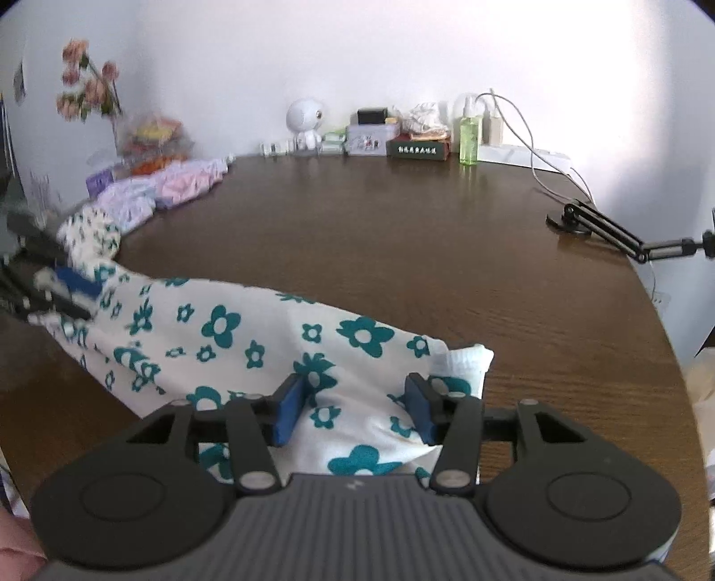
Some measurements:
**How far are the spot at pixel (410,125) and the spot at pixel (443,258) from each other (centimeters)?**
approximately 42.7 centimeters

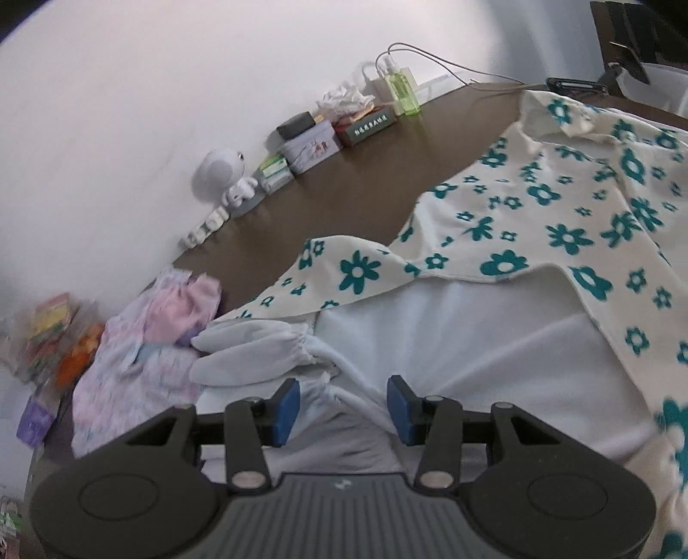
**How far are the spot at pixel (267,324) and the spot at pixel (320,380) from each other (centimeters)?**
approximately 6.3 centimeters

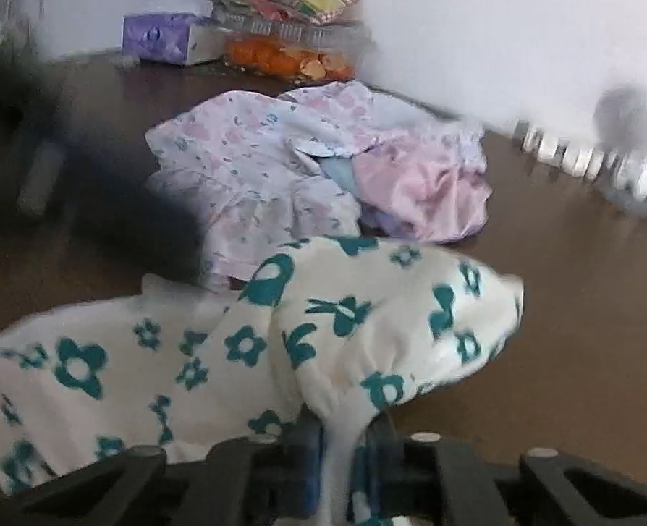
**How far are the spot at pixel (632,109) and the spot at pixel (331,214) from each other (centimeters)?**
approximately 39.7 centimeters

